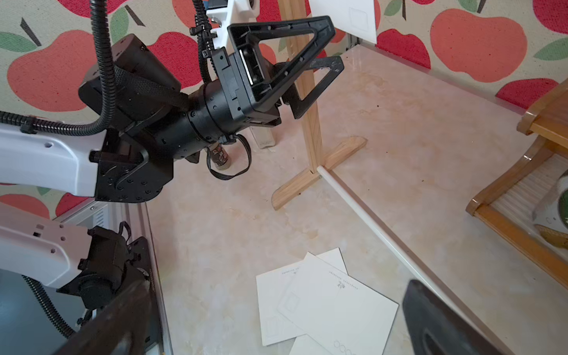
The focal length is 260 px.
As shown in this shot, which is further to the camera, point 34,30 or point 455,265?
point 34,30

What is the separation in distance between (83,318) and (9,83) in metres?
0.43

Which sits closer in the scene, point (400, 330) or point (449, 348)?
point (449, 348)

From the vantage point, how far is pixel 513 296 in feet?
1.17

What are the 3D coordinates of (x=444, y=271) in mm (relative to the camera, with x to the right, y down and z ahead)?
(222, 118, 391)

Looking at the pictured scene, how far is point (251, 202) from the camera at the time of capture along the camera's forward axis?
540mm

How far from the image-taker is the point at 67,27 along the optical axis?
1.486 feet

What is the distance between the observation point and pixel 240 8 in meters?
0.23

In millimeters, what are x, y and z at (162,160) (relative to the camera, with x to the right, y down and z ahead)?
(-121, -17, 254)

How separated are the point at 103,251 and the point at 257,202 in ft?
0.87

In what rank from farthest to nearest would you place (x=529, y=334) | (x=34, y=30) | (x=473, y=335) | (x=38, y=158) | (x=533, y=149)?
1. (x=34, y=30)
2. (x=533, y=149)
3. (x=529, y=334)
4. (x=38, y=158)
5. (x=473, y=335)

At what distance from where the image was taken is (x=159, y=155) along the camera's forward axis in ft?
0.82

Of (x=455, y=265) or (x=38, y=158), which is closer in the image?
(x=38, y=158)

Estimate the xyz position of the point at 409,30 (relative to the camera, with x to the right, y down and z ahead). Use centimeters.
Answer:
(31.2, -34.2, 63.2)

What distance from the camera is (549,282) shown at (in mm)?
356

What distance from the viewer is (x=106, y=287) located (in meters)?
0.39

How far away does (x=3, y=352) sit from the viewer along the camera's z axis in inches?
19.61

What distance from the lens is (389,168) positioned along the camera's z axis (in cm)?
50.2

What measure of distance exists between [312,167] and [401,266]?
21.0cm

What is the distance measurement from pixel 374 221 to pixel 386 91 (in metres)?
0.33

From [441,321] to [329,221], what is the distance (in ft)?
1.30

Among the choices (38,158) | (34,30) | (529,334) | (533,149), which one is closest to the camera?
(38,158)

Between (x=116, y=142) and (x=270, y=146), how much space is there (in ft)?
1.30
